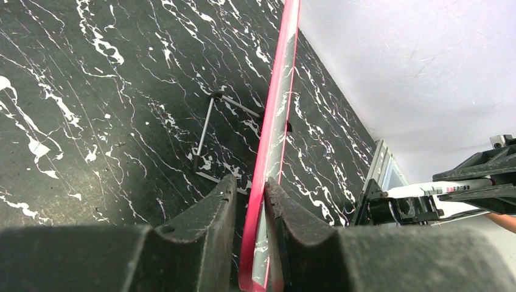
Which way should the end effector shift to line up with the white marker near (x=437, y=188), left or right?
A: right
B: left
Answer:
A: right
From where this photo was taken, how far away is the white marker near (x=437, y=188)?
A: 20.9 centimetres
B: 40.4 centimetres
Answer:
A: 20.9 centimetres
